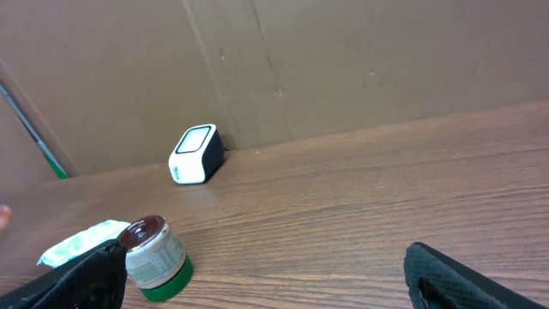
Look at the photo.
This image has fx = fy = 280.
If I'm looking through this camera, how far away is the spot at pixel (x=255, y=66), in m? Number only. 0.595
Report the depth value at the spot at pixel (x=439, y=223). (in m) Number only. 0.318
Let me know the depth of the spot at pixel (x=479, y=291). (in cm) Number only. 6.3
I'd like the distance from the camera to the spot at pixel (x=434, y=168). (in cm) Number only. 40.8
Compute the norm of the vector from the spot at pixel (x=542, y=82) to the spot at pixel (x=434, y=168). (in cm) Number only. 28.5
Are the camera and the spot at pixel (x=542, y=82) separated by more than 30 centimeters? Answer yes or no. Yes.
